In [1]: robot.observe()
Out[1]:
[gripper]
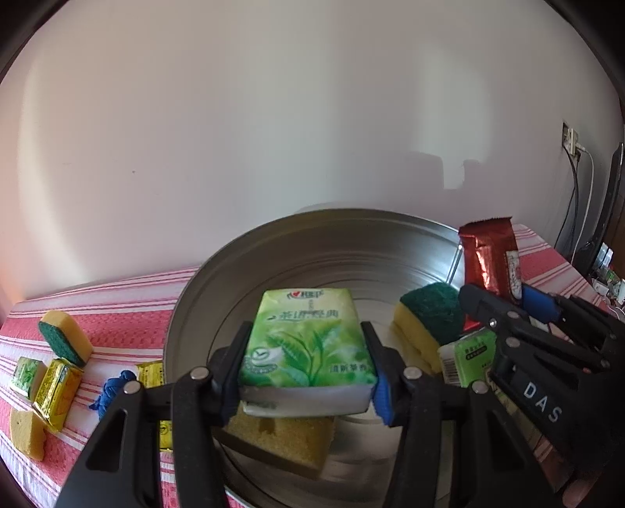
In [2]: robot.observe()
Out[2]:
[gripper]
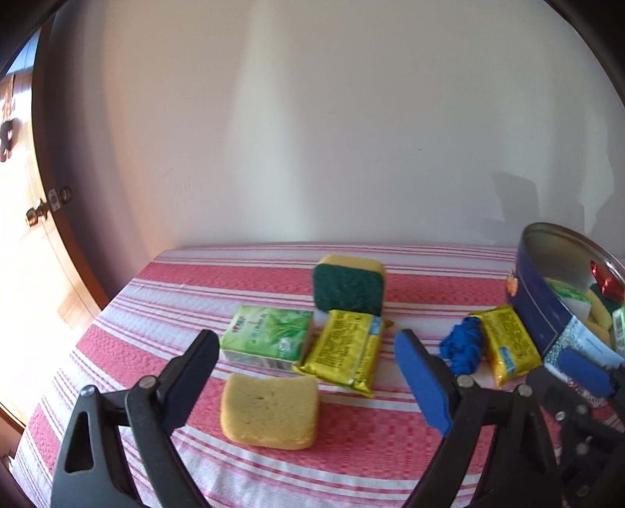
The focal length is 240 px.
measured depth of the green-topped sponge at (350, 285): 20.7 centimetres
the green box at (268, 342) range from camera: 17.9 centimetres
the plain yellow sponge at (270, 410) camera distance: 13.5 centimetres
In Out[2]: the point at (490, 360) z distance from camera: 14.7 centimetres
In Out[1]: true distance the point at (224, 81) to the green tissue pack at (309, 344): 25.3 centimetres
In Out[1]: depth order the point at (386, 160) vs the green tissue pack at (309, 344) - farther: the point at (386, 160)
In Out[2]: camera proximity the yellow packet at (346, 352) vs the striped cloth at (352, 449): the striped cloth
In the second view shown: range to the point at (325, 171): 30.4 centimetres
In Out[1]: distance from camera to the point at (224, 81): 18.0 centimetres
